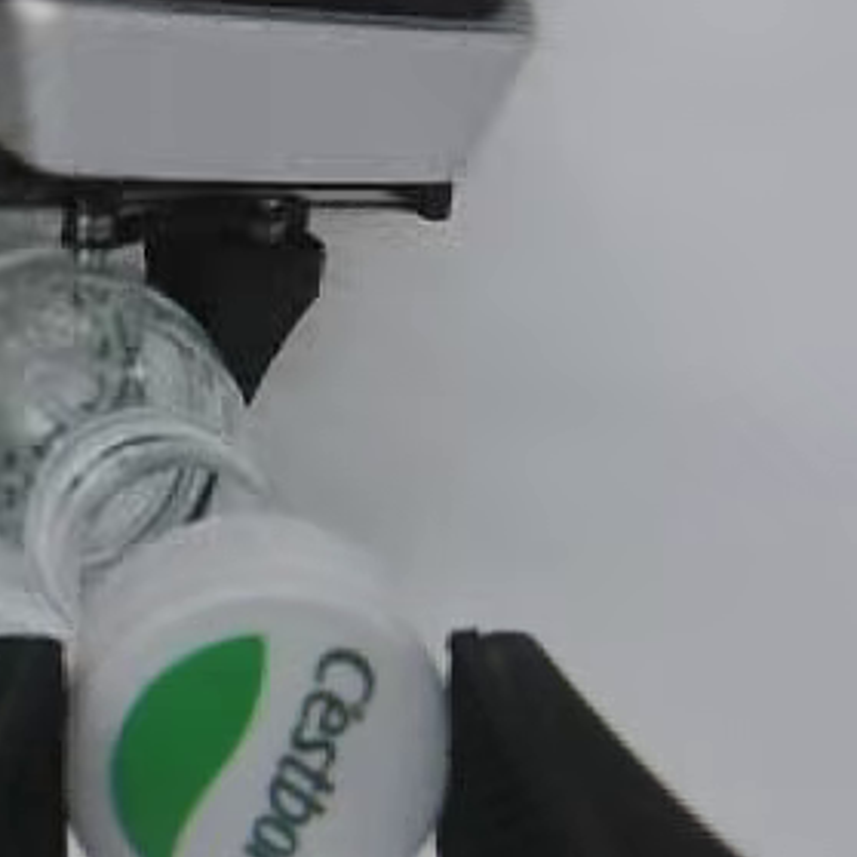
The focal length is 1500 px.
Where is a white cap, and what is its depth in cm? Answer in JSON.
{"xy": [259, 708], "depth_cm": 10.9}
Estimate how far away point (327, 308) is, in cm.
36.5
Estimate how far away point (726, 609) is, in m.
0.41
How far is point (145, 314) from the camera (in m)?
0.24
